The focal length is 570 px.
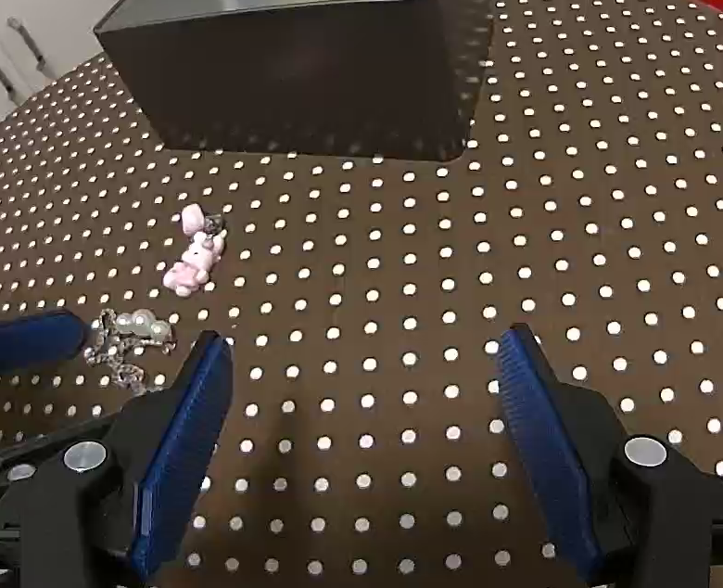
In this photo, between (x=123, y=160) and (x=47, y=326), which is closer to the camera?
(x=47, y=326)

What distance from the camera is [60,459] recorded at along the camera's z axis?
7.6 cm

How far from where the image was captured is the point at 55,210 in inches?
9.80

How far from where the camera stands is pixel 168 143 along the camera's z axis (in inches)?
9.73

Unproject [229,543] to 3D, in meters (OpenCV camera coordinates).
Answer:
(-0.036, 0.071, 0.148)

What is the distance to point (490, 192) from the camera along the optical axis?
0.626 ft

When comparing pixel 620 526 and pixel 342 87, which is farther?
pixel 342 87

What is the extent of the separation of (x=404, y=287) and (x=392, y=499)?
2.61 inches

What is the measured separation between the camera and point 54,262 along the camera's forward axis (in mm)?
228

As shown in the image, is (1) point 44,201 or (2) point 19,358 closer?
(2) point 19,358

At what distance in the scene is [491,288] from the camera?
6.73 inches

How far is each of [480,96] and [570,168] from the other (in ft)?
0.175

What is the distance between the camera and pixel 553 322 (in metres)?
0.160

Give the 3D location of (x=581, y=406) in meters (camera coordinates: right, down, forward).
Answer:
(0.037, 0.020, 0.090)

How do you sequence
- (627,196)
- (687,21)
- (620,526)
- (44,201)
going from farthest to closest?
(44,201)
(687,21)
(627,196)
(620,526)

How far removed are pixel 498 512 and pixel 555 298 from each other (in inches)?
2.55

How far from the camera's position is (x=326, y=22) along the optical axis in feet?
0.536

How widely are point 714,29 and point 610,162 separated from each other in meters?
0.106

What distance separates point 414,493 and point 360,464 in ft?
0.057

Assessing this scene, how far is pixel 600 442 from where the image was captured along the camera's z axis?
8.3 cm

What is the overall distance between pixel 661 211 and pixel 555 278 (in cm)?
4.5

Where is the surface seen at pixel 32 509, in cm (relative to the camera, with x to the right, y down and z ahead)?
(-4.4, 3.1, 6.5)

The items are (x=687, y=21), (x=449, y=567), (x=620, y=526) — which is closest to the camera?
(x=620, y=526)
